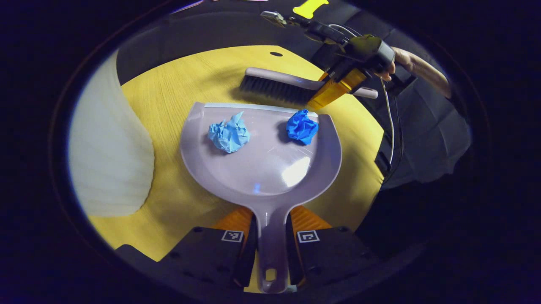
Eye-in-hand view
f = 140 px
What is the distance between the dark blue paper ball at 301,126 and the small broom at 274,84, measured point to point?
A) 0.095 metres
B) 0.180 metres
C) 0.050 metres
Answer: A)
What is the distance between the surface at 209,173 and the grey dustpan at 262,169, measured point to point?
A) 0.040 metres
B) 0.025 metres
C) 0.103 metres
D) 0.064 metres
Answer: D)
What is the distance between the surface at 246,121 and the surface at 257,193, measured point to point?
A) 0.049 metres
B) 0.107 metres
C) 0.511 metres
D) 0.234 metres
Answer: B)
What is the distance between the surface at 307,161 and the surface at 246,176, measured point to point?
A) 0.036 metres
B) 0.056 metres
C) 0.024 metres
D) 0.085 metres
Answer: D)
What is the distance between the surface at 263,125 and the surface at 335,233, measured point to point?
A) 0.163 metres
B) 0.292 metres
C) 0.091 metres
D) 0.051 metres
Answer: A)
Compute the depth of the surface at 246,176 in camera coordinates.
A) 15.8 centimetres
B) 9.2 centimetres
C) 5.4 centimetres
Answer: A)
